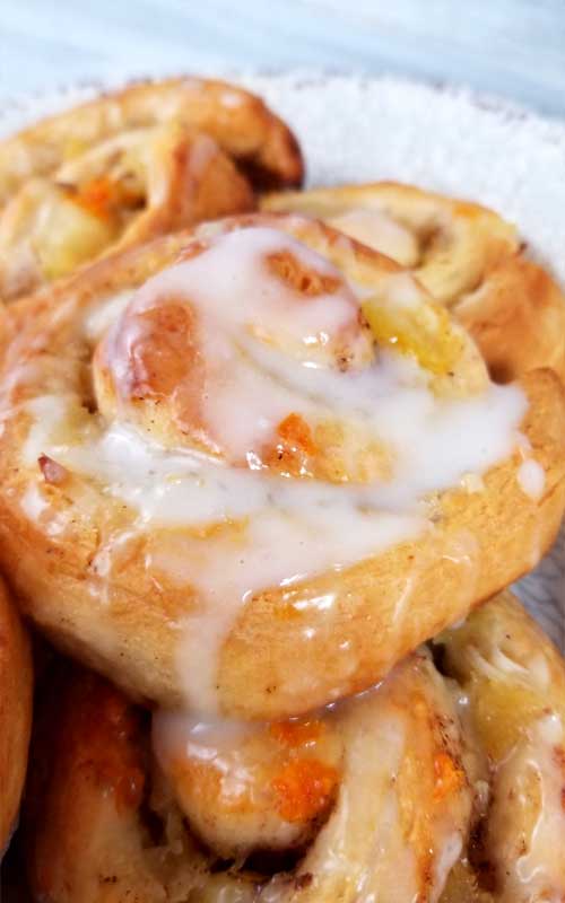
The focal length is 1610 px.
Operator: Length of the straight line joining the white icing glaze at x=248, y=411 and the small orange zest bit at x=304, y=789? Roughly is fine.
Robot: about 2 inches
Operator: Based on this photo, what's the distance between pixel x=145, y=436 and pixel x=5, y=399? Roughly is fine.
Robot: about 1 inch
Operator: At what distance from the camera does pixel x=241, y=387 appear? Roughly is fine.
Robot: about 9 inches
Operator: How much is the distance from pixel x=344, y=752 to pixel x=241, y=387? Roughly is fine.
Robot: about 2 inches
